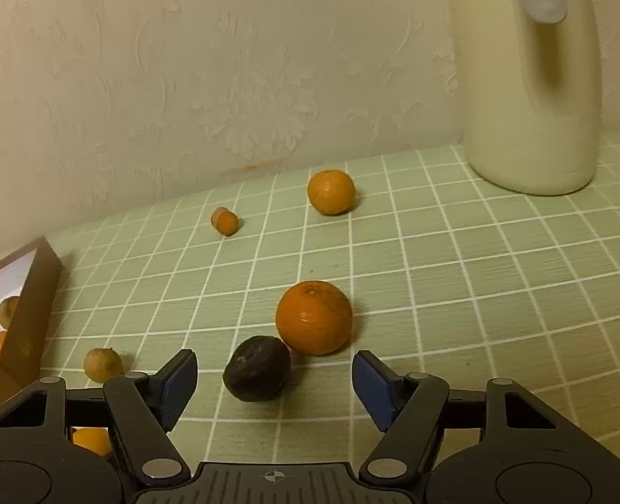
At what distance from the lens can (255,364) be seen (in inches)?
7.31

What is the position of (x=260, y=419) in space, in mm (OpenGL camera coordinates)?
(-25, -88, -188)

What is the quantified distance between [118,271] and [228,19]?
273 mm

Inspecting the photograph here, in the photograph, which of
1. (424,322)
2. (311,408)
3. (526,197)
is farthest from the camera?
(526,197)

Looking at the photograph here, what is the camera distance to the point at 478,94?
0.264 meters

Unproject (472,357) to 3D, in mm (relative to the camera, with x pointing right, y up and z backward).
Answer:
(87, -55, -186)

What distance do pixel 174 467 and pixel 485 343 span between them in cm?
18.0

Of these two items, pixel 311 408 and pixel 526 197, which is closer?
pixel 311 408

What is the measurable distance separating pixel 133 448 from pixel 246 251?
256 mm

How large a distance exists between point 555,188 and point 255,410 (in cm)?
27.5

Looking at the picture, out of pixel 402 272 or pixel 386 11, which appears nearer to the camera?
pixel 402 272

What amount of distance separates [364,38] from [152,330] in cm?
32.5

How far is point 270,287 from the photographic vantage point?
269mm

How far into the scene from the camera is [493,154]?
28.3 cm

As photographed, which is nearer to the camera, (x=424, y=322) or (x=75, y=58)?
(x=424, y=322)

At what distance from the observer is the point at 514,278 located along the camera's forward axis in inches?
8.61

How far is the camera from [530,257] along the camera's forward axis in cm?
22.8

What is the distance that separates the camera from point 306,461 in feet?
0.538

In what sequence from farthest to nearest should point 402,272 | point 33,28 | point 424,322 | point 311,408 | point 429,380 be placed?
point 33,28 → point 402,272 → point 424,322 → point 311,408 → point 429,380

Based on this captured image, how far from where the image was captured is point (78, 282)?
1.137 feet

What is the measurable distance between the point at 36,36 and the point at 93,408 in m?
0.469

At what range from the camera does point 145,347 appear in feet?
0.820

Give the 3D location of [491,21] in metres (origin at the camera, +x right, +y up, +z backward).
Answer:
(0.130, 0.160, -0.211)
